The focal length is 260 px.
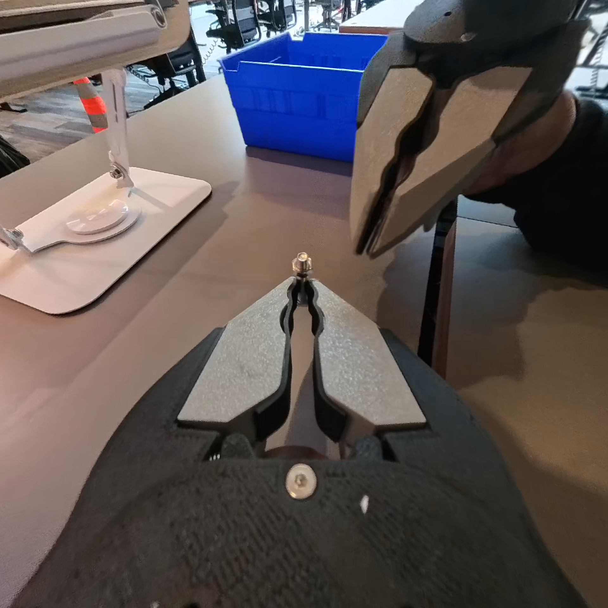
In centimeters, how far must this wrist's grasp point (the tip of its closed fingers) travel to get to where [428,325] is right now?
12.1

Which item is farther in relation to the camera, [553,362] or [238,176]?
[238,176]

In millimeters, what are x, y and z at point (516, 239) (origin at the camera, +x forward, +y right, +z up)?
(262, 219, 66)

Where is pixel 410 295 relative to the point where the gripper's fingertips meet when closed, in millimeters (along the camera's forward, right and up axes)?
(71, 94, -7)

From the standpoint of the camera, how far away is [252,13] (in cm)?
292.8

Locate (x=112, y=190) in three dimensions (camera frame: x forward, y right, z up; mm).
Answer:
(321, -240, 143)

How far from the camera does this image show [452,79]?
0.434 feet

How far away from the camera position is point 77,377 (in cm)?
18.4

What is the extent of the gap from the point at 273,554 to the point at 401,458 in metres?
0.032

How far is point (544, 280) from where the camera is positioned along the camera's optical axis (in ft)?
0.753

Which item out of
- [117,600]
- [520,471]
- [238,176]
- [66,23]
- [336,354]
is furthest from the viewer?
[238,176]

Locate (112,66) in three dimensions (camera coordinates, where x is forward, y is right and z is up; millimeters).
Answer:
(197, -148, 184)

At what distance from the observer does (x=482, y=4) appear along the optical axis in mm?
124

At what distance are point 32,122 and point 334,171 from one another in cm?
400.1

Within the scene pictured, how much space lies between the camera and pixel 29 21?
15.3 cm

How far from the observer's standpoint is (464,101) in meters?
0.112

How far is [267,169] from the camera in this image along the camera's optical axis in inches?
14.33

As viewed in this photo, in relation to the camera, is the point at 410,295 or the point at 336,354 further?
the point at 410,295

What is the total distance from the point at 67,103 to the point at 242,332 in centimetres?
457.1

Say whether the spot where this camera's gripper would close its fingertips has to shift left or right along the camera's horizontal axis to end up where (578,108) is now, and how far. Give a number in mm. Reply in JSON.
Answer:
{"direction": "right", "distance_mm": 175}

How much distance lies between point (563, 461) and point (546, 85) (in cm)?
19.3

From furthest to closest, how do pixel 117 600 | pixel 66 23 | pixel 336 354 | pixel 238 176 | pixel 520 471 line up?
pixel 238 176 → pixel 66 23 → pixel 520 471 → pixel 336 354 → pixel 117 600

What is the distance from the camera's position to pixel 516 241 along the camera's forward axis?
26.0cm

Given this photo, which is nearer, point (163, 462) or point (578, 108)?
point (163, 462)

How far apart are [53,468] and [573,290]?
0.405 metres

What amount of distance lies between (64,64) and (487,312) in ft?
1.150

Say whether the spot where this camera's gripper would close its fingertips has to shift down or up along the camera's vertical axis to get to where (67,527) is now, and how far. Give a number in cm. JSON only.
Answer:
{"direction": "down", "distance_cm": 5.7}
